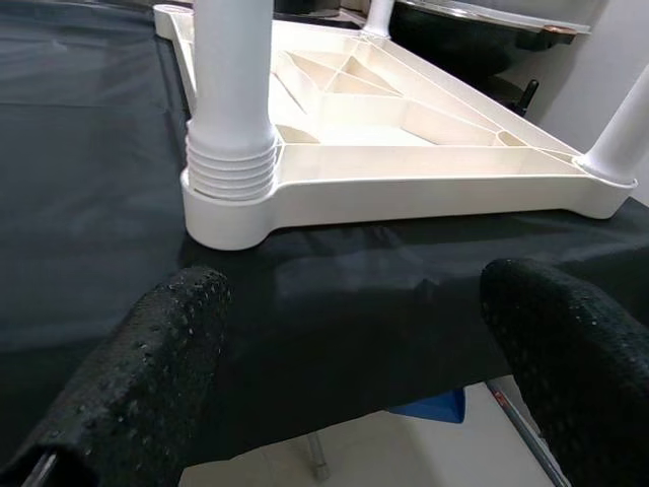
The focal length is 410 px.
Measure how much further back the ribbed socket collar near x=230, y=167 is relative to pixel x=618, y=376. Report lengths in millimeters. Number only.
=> 130
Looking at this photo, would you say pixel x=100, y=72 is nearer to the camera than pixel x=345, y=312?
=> no
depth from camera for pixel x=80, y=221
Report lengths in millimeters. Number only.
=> 203
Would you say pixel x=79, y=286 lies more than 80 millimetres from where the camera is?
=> yes
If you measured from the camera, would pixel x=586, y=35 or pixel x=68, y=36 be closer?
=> pixel x=68, y=36
